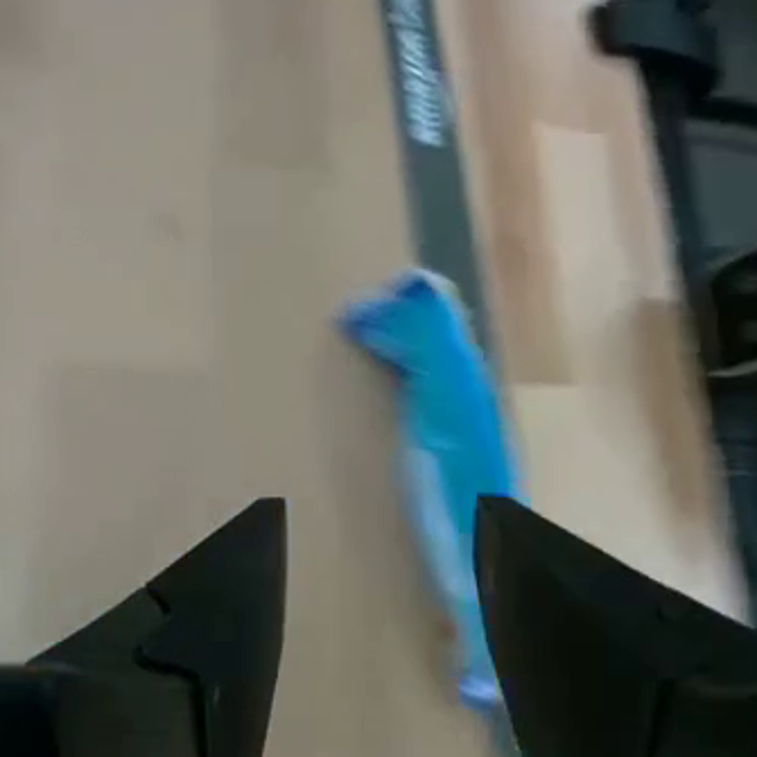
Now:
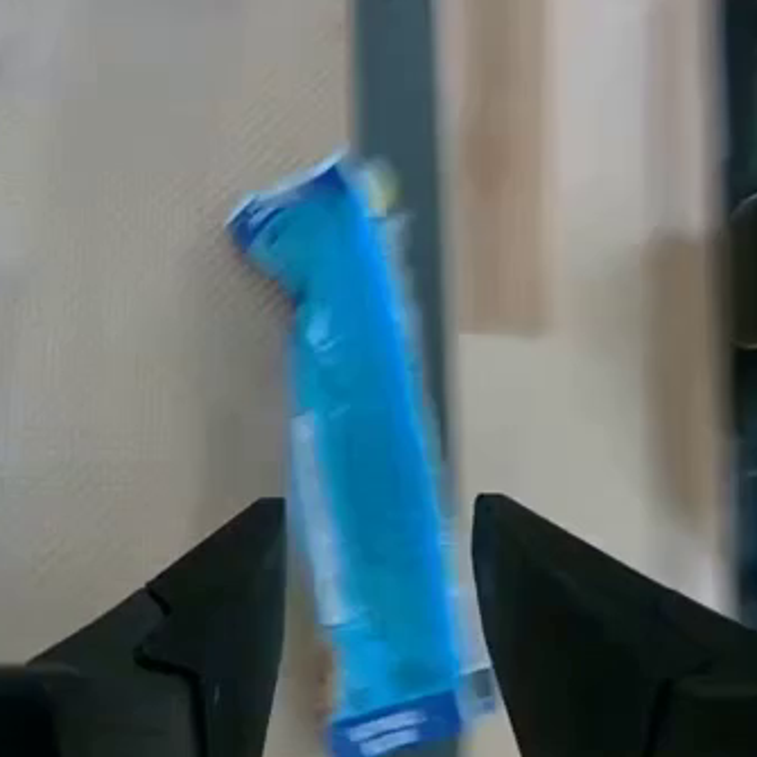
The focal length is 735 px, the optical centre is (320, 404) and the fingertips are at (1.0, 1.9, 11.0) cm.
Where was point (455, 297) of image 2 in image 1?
[505, 362]
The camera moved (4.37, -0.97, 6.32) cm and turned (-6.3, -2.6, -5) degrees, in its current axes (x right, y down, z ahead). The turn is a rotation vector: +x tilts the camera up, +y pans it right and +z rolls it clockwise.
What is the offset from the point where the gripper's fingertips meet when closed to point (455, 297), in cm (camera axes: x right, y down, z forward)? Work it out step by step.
Match in image 1: (505, 362)
Lens distortion: small
With the camera's turn undone = (505, 362) rotated by (6.3, 2.6, 5) degrees = (550, 297)
Parallax in x = 550 - 455 = 95 px
Pixels from centre = 550 - 320 = 230 px
Depth = (focal length * move right - pixels from centre * move ahead) / parallax = (735 * 4.37 - 230 * 6.32) / 95 = (3211.95 - 1453.6) / 95 = 1758.35 / 95 = 18.5 cm
Right of the camera = (x - centre x) * depth / focal length = (455 - 320) * 18.5 / 735 = 3.4 cm
Down from the camera = (y - centre y) * depth / focal length = (297 - 404) * 18.5 / 735 = -2.7 cm
Offset = (right, down, depth) - fingertips = (3.4, -2.7, 18.5) - (1.0, 1.9, 11.0) = (2.4, -4.6, 7.5) cm
Between the fingers? no
